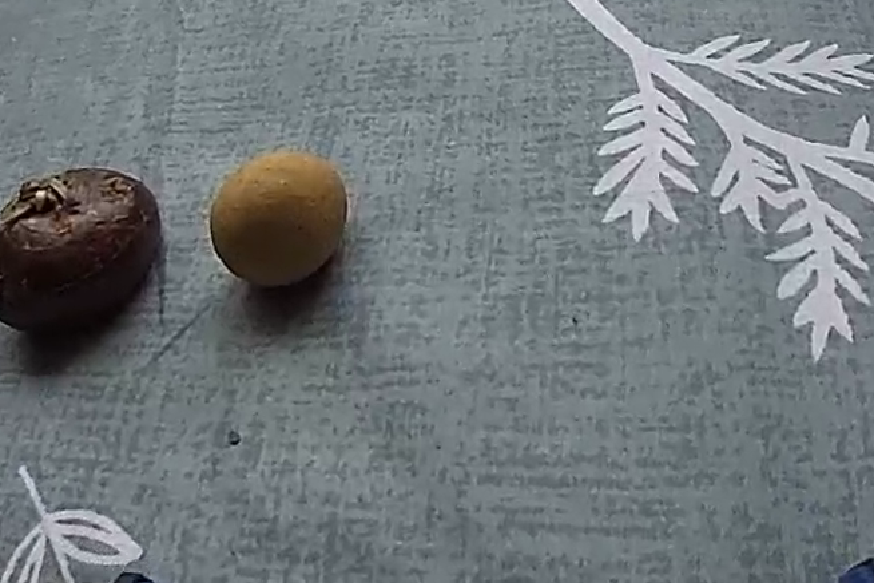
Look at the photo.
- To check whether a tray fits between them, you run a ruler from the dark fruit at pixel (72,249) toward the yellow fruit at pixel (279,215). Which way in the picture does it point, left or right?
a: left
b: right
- b
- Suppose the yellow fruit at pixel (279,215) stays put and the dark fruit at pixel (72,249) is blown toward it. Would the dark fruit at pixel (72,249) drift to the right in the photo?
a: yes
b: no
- a
